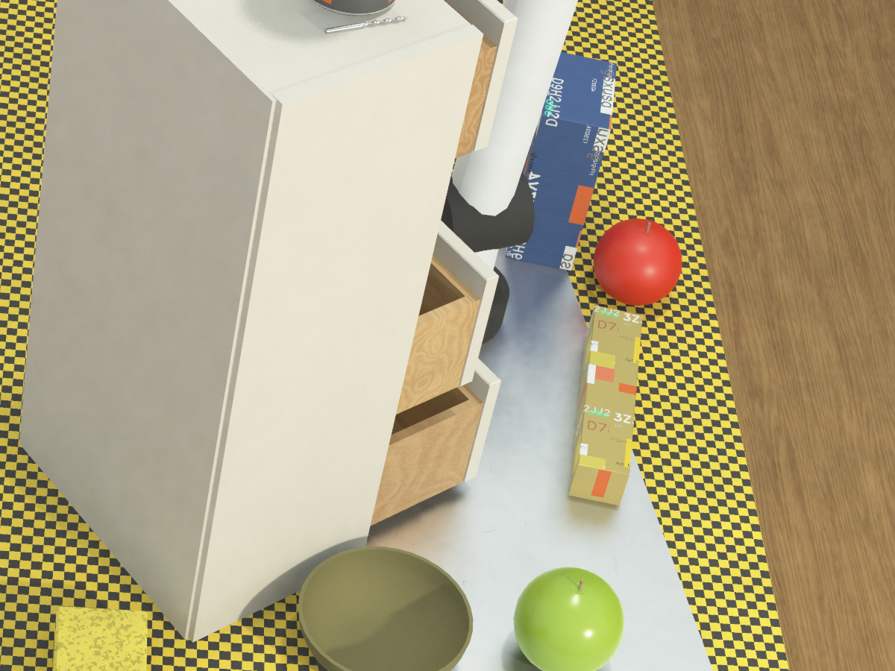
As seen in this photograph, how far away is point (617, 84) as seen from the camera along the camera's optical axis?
2.49 m

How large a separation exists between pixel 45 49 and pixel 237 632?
71.5 cm

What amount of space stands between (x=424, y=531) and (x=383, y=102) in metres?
0.51

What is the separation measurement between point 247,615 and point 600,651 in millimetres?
269

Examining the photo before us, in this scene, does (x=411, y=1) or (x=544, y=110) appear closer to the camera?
(x=411, y=1)

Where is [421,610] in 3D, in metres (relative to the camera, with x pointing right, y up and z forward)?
(-0.020, -0.212, 1.934)

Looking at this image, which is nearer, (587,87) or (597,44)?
(587,87)

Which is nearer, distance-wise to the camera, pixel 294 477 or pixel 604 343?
pixel 294 477

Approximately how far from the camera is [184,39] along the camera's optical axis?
159.5 cm

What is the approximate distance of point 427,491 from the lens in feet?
6.61

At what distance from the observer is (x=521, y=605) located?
190.1cm

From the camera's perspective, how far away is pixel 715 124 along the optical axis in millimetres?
3841

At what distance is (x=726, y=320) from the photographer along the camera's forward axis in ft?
11.53

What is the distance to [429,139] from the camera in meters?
1.66

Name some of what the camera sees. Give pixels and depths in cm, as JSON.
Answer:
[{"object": "box", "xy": [567, 158], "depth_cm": 218.6}]

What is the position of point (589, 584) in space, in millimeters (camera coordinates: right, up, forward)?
(107, -187, 1896)

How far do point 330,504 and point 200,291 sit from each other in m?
0.26

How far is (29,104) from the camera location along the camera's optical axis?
2309mm
